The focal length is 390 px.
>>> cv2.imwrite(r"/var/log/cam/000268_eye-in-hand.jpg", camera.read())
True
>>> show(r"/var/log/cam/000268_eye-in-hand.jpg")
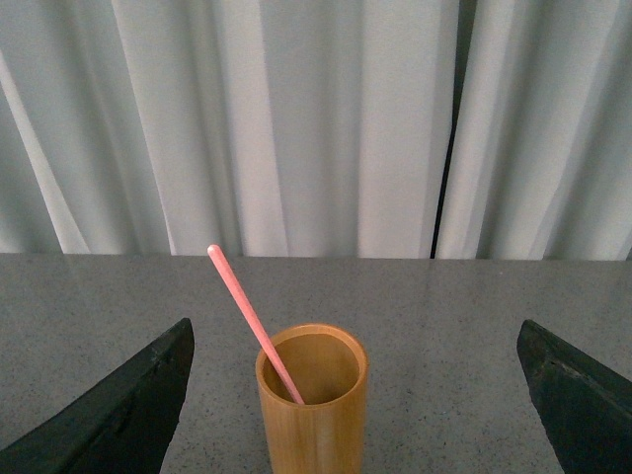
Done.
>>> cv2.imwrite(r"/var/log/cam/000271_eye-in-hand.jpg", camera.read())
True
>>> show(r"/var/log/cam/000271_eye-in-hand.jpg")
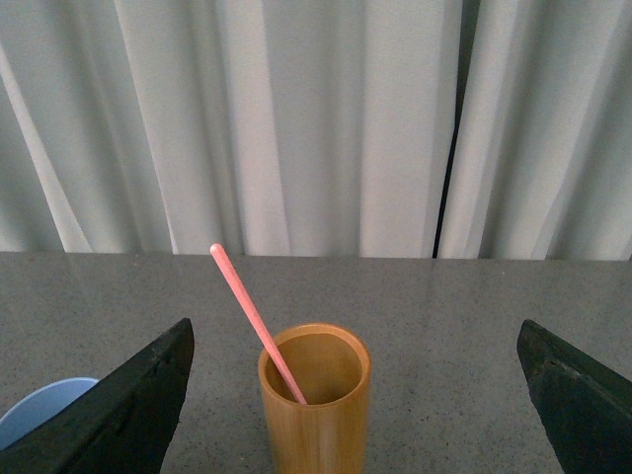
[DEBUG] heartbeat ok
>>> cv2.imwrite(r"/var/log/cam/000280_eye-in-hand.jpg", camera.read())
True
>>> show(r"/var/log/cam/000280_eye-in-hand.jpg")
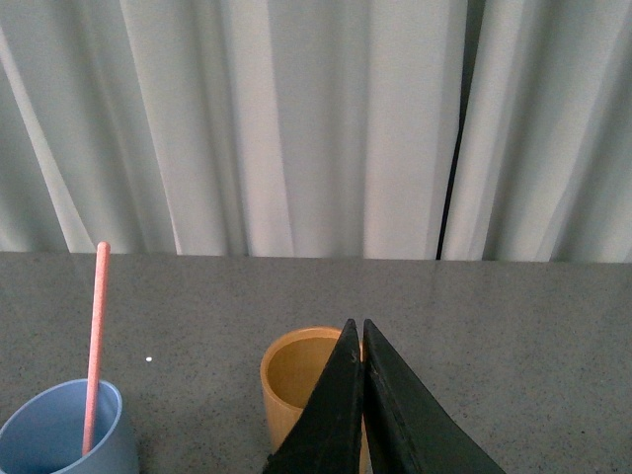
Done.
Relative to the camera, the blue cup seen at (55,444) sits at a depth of 29.1 cm.
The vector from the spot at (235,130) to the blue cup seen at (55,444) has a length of 42.6 cm.
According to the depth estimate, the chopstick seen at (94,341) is 27.1 cm from the camera.
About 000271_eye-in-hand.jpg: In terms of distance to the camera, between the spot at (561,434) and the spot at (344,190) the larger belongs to the spot at (344,190).
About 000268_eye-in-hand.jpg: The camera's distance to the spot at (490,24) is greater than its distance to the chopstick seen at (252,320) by 21.1 cm.
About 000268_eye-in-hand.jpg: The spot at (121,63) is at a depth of 51.6 cm.
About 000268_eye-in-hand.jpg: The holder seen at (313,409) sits 24.6 cm from the camera.
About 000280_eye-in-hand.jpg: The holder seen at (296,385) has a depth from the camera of 30.7 cm.
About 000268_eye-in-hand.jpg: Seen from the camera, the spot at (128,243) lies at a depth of 69.2 cm.
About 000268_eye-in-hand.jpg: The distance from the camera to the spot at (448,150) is 58.4 cm.
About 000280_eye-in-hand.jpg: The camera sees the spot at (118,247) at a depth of 67.2 cm.
